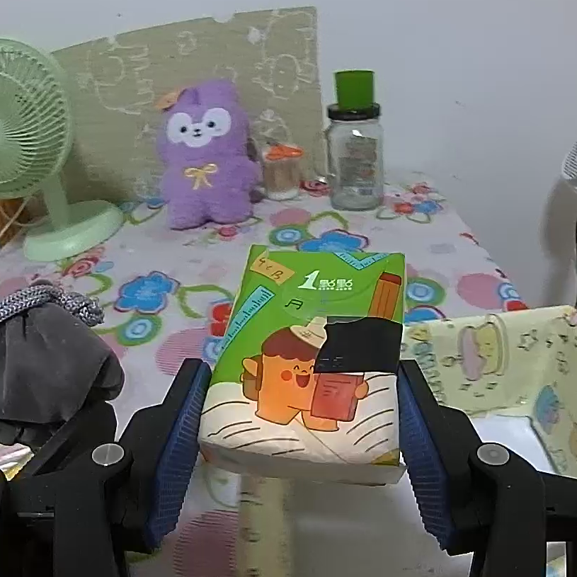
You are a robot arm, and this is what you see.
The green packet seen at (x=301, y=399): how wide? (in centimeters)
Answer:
4.7 centimeters
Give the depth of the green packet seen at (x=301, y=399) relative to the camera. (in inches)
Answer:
4.1 inches
